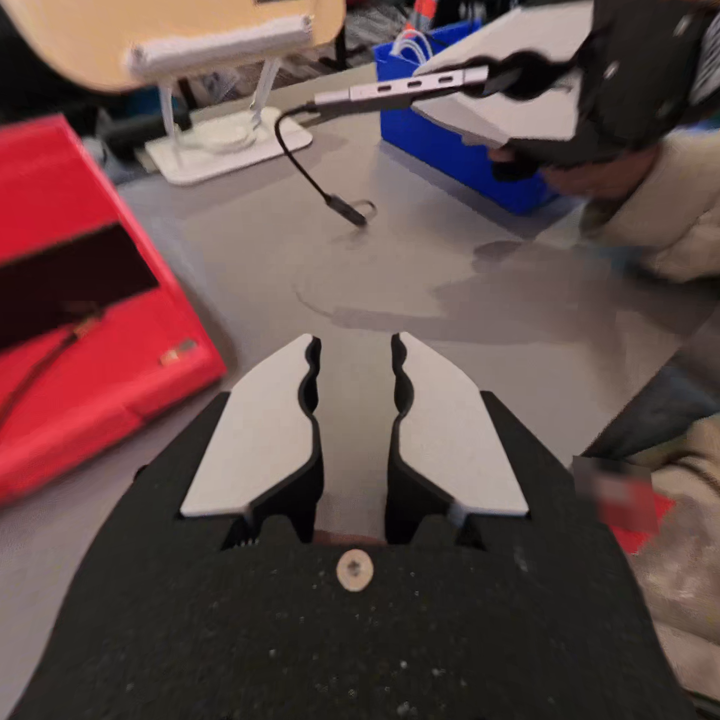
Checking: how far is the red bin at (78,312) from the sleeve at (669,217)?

About 51.5 centimeters

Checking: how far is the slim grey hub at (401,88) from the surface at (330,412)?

About 21.9 centimeters

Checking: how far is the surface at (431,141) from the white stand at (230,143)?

About 29.8 centimeters

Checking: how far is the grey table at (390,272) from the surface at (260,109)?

About 39.9 centimeters

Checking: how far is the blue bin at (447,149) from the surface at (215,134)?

About 36.3 centimeters

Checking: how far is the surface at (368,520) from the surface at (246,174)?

About 46.7 centimeters

